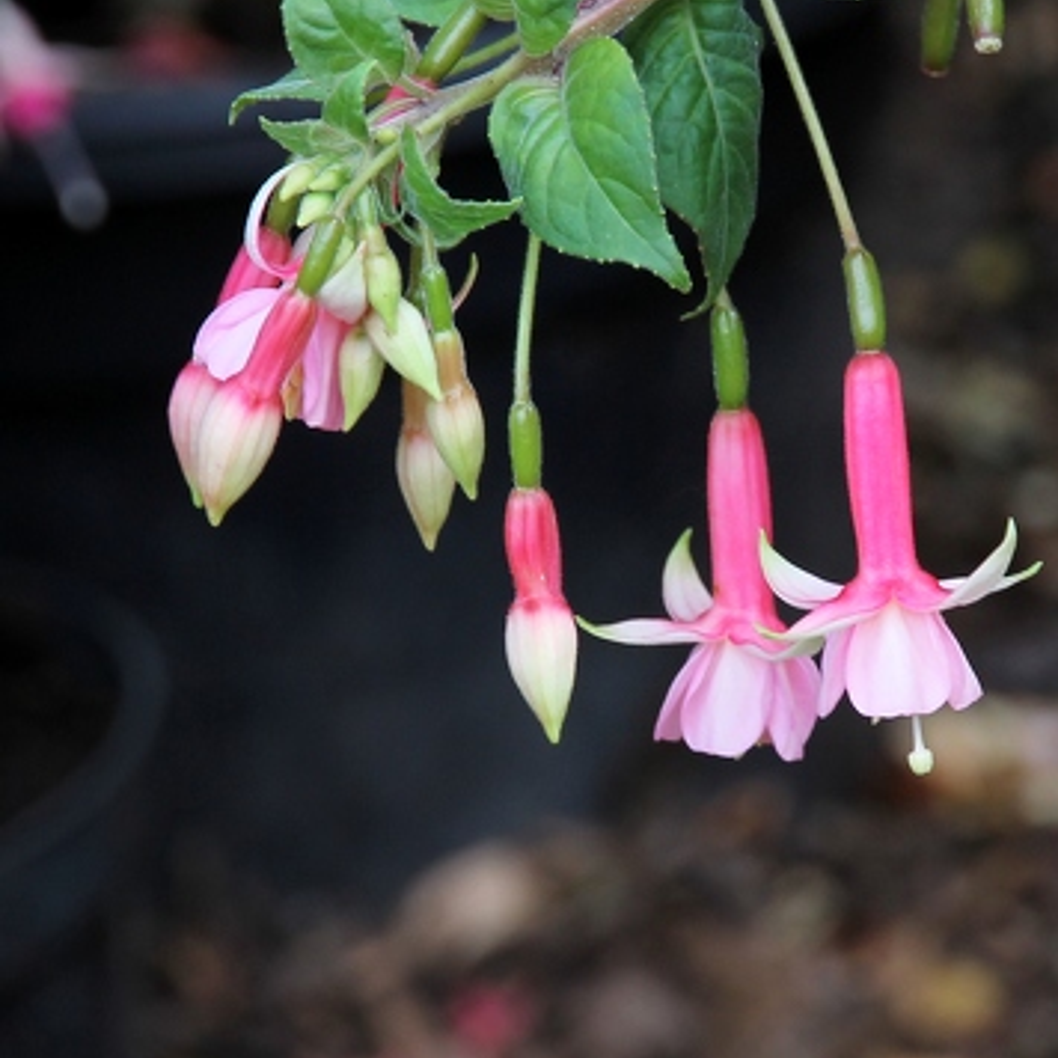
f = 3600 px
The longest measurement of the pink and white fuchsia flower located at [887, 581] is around 4.7 centimeters.
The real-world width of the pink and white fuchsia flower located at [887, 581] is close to 3.0 centimeters.
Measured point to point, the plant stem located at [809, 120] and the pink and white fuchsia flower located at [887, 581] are 5.3 centimeters apart.
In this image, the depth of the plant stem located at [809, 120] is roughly 39.6 centimeters.
